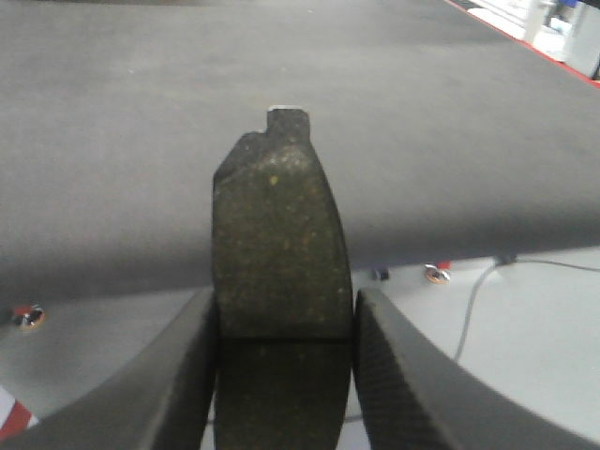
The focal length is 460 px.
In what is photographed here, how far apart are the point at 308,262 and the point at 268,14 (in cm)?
119.6

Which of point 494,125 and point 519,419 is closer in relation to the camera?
point 519,419

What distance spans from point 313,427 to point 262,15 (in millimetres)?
1199

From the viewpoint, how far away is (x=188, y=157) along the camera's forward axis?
0.62m

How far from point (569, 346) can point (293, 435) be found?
1692 millimetres

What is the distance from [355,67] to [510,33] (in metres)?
0.54

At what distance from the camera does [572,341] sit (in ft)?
4.93

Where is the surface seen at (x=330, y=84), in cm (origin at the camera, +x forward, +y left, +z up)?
(84.4, -7.8, 22.2)

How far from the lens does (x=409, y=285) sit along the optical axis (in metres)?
1.61

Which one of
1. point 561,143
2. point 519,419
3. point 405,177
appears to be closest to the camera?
point 519,419

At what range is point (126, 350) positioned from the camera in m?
1.38

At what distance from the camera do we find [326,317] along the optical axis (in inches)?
4.22

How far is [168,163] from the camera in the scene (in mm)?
604

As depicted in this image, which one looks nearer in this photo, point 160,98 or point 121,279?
point 121,279

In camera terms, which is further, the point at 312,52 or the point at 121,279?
the point at 312,52

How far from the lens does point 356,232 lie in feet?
1.78

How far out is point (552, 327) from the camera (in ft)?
5.06

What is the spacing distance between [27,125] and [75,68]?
21.7cm

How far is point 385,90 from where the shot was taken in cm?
83.8

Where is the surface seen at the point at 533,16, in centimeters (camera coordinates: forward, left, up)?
(113.5, -60.3, 46.5)

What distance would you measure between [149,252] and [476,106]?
60.8cm

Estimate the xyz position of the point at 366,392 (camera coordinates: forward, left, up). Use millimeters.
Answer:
(100, -17, -40)

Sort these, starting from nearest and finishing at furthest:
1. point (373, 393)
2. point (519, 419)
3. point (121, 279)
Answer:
point (519, 419)
point (373, 393)
point (121, 279)
